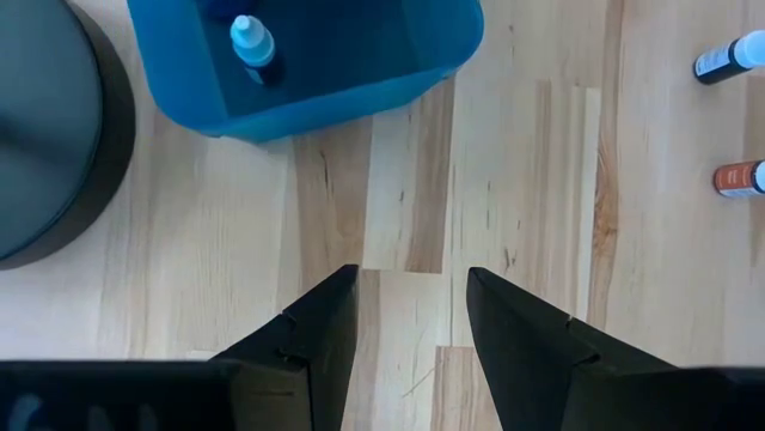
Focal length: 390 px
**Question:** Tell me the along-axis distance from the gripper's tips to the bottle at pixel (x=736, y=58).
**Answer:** 12.9 cm

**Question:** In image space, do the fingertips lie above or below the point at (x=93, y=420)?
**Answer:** above

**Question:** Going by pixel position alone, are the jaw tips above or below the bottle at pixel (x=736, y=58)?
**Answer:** below

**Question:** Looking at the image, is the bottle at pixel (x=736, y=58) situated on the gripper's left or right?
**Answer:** right

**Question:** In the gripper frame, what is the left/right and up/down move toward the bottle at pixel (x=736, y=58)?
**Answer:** right 18.0 cm; up 6.6 cm

